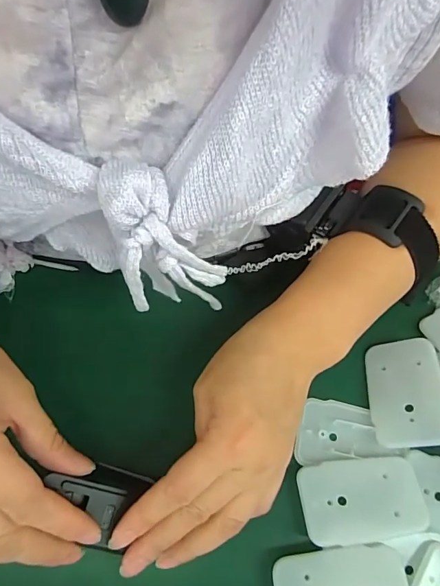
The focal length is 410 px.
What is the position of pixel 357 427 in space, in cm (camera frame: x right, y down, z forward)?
(8.7, 8.6, 25.7)

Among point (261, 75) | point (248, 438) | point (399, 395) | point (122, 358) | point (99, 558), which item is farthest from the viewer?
point (122, 358)

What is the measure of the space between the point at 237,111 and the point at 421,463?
0.738ft

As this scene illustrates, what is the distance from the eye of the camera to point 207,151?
153mm

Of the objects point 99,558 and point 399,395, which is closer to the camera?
point 99,558

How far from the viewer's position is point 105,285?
11.91 inches

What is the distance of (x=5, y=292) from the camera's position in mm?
300

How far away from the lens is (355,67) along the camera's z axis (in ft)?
0.507

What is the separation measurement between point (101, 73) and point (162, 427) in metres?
0.207

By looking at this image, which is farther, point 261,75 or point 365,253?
point 365,253

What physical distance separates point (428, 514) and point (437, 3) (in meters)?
0.241

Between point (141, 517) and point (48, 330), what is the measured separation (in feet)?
0.515

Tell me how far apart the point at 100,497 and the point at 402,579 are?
0.545 ft

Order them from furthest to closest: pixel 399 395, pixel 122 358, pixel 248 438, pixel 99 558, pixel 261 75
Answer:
pixel 122 358 → pixel 399 395 → pixel 99 558 → pixel 248 438 → pixel 261 75

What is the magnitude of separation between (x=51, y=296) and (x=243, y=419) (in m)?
0.181

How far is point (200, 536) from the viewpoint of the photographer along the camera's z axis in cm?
20.7

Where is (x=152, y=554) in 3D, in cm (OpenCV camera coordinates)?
(-3.6, 13.8, 20.4)

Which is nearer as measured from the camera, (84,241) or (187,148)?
(187,148)

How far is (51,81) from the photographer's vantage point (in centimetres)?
14.9

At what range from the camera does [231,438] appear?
7.73 inches

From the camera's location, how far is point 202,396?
222 millimetres

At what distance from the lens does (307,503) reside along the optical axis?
0.753 ft

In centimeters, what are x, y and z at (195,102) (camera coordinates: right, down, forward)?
(-0.9, -6.9, 15.7)
